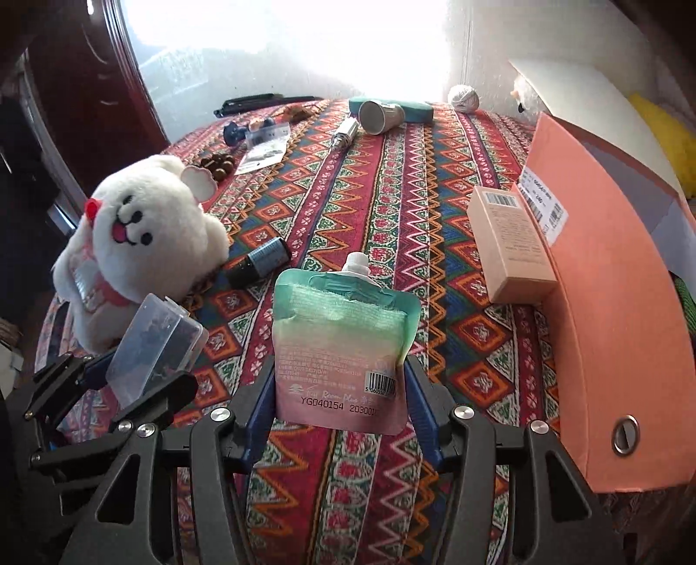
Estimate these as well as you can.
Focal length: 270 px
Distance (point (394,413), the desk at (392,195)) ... 25.0 centimetres
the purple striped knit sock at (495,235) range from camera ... not in this picture
